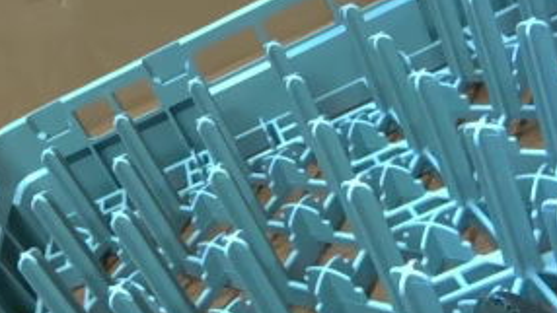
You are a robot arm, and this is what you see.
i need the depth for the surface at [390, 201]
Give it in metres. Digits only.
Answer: 0.373
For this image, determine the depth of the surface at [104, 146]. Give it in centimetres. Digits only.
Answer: 45.4
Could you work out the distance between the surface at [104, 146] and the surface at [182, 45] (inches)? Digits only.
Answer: 3.8
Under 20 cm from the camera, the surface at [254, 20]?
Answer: No.
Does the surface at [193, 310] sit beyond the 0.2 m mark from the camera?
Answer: Yes.
